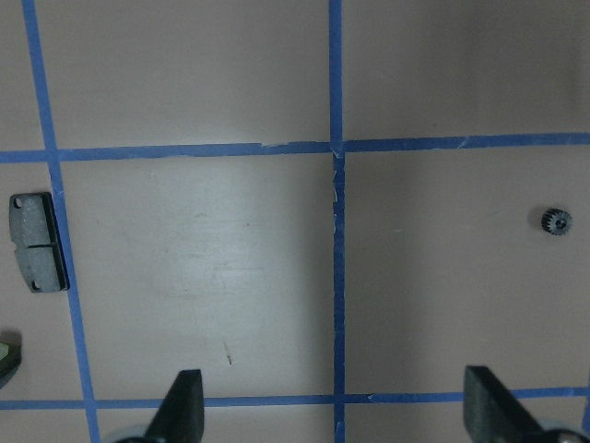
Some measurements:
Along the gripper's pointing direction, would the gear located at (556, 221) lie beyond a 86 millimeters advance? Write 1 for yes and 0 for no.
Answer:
1
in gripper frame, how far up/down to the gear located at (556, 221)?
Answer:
3.5 centimeters up.
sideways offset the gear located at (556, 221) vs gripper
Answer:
20.9 centimeters to the right.
